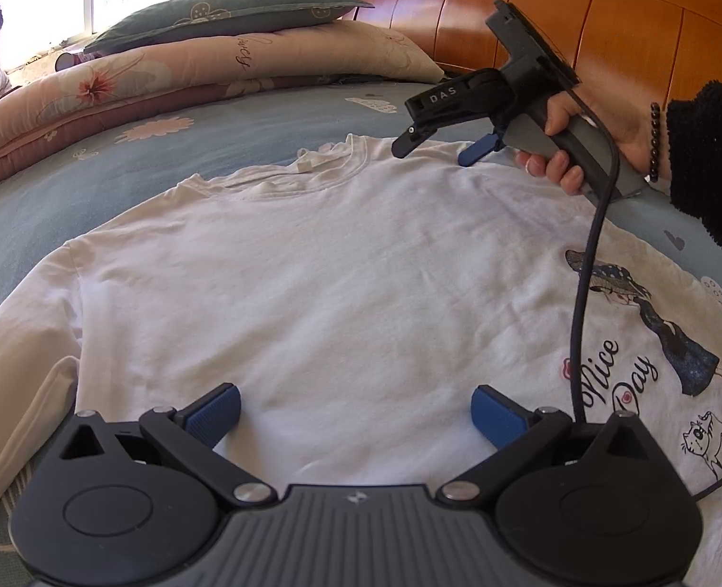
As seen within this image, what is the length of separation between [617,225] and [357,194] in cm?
26.9

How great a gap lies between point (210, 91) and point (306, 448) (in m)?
0.79

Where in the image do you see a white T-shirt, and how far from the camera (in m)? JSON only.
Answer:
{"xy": [321, 277], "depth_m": 0.204}

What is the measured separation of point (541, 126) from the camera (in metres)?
0.22

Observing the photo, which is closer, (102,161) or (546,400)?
(546,400)

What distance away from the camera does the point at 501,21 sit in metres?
0.20

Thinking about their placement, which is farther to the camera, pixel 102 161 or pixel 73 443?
pixel 102 161

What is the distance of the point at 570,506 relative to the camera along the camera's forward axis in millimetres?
48

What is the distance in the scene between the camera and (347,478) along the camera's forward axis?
116mm

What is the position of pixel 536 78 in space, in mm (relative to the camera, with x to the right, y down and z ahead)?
(124, -153, 195)

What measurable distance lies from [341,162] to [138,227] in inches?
7.92

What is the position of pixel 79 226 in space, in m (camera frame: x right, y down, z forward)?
(-0.255, -0.064, 0.244)

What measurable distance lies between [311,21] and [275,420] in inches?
38.01

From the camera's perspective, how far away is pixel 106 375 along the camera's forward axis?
12.7 cm

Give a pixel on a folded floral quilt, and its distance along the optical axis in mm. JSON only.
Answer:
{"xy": [179, 87], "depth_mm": 591}

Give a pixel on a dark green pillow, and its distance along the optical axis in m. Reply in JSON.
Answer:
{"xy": [226, 12], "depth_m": 0.604}

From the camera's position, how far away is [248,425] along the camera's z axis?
131 millimetres

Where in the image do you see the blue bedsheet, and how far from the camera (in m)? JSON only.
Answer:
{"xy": [246, 126], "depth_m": 0.459}

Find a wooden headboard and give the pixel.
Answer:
(573,31)

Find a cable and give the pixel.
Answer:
(584, 288)

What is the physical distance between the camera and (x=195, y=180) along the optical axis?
29.6 centimetres

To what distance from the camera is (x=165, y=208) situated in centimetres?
26.7

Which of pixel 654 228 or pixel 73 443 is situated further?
pixel 654 228
